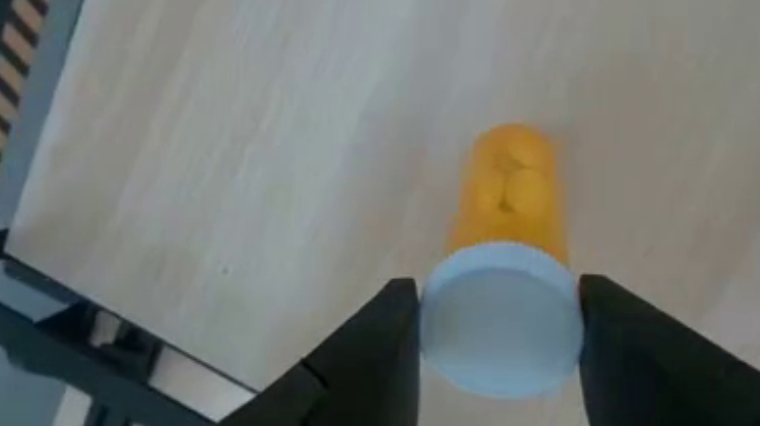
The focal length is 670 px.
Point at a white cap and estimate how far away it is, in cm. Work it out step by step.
Position in the image: (500, 308)
Endpoints: (501, 242), (501, 396)
Size in the image = 396 - 242 = 154 px
Actual size ≈ 2.4 cm
Depth = focal length · actual size / size in the image = 670 · 2.4 / 154 = 10.4 cm
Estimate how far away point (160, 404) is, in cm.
17.1
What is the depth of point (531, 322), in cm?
9.7
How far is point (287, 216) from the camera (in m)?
0.19
